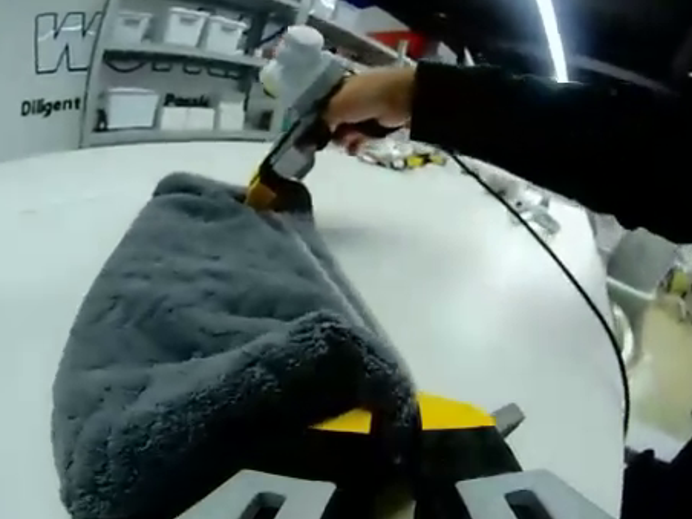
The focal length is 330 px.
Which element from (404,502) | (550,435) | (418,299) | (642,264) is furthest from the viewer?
(642,264)

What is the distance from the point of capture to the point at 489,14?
3.062 metres

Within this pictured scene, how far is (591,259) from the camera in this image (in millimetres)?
483

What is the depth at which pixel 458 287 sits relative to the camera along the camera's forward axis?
0.934ft

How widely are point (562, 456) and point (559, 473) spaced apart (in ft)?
0.041

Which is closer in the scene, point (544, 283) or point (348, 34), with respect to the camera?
point (544, 283)

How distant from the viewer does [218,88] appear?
98.11 inches

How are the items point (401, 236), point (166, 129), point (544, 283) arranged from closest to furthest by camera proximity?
point (544, 283), point (401, 236), point (166, 129)

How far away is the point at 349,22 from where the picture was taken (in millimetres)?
2548

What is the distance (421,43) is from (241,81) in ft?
10.624

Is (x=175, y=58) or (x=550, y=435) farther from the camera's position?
(x=175, y=58)

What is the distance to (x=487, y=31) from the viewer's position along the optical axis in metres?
3.555

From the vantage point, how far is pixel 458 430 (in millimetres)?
80

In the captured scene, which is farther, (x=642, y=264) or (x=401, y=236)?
(x=642, y=264)

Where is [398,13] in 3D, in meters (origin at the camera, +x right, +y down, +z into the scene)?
(0.620, -3.512, 3.605)

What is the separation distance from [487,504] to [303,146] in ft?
0.965

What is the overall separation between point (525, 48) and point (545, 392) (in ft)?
17.790

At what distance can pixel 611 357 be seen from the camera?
7.71 inches

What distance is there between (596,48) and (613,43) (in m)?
0.361

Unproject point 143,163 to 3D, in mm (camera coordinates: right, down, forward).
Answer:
(-456, -205, 593)

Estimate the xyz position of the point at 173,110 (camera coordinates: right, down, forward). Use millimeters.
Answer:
(-1320, -1074, 1989)

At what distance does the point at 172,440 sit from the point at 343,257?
242mm

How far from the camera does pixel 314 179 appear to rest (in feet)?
2.143
